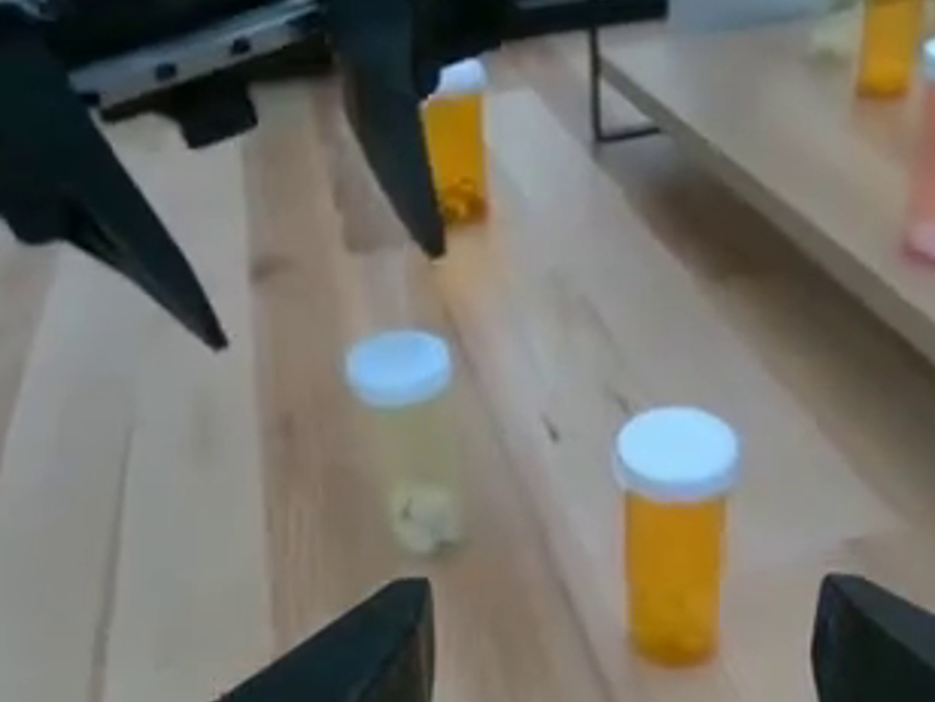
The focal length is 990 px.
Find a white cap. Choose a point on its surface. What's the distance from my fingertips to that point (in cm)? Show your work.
Where the fingertips would meet: at (635, 622), depth ≈ 10.9 cm
White cap: at (678, 451), depth ≈ 21.7 cm
Forward = object depth − fingertip depth = 21.7 − 10.9 = 10.8 cm
Right of the fingertips ≈ 2.0 cm
Down from the fingertips ≈ -1.9 cm
Straight-line distance = √(forward² + right² + down²) = √(10.8² + 2.0² + (-1.9)²) = 11.1 cm
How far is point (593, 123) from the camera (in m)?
0.543
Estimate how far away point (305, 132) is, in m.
0.572
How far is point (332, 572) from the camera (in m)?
0.282
